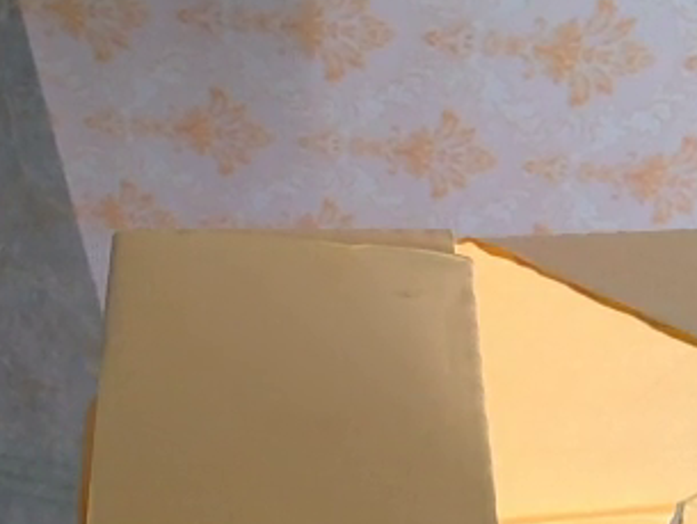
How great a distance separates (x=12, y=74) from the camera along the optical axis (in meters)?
0.455

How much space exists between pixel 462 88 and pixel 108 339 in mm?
405

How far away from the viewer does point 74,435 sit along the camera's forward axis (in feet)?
1.967

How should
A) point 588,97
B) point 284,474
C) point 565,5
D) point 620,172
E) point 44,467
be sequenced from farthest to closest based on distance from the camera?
point 44,467, point 620,172, point 588,97, point 565,5, point 284,474

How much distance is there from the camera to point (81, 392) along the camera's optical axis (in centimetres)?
60.7

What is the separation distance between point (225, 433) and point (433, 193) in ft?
1.468

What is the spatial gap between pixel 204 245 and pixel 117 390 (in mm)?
19

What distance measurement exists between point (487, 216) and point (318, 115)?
0.117 metres

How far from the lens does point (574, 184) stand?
0.510 metres

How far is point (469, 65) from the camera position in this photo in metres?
0.463

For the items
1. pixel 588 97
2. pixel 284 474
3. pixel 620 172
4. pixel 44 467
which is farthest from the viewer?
pixel 44 467

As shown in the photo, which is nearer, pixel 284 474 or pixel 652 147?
pixel 284 474

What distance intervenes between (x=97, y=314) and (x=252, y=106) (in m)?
0.217

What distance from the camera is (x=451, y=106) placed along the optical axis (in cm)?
48.2

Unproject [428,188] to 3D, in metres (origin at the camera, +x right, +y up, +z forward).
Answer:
(0.045, 0.041, 0.524)

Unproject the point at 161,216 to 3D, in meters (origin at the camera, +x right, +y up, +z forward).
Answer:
(-0.118, 0.028, 0.562)

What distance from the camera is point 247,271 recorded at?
0.095 m

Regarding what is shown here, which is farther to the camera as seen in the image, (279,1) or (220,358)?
(279,1)

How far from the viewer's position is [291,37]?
462 mm

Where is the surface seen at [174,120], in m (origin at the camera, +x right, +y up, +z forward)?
(-0.098, 0.079, 0.507)

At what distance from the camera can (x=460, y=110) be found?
48.4 centimetres

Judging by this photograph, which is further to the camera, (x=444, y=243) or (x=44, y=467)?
(x=44, y=467)
